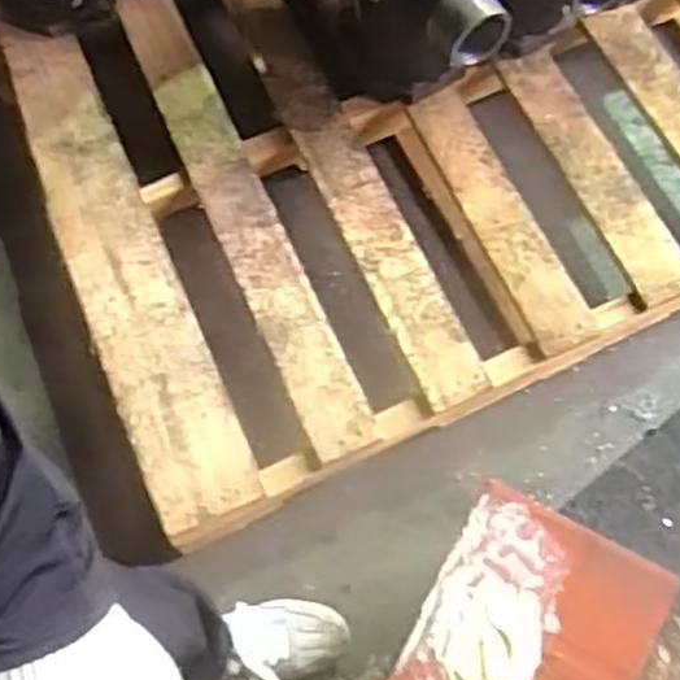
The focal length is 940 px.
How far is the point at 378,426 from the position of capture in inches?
49.33

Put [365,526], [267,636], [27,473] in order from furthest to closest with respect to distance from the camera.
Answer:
[365,526] → [267,636] → [27,473]

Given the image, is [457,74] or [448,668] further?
[457,74]

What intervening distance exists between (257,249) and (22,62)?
505 millimetres

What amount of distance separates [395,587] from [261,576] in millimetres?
186

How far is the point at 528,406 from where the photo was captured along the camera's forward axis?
139.2 cm

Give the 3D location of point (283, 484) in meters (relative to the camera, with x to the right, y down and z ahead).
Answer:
(-0.073, 0.187, 1.243)

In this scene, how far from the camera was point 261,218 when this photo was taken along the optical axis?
137.9 cm

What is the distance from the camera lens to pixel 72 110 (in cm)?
147.7

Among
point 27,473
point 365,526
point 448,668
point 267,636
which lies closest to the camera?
point 27,473

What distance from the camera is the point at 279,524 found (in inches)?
53.04

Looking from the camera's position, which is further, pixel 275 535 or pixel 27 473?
pixel 275 535

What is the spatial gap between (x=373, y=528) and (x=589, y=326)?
0.42 m

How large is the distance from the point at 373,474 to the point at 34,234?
0.69m

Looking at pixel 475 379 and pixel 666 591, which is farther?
pixel 475 379

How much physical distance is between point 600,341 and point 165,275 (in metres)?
0.63

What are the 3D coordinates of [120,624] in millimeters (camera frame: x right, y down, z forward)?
(-95, 123, 422)

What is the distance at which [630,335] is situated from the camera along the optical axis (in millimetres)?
1389

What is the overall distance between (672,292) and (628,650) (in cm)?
65.4

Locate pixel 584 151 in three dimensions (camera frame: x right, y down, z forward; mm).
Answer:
(365, -282, 1368)

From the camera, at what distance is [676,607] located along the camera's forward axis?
798 mm

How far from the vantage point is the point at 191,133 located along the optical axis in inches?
55.87

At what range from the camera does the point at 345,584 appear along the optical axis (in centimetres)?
132.1
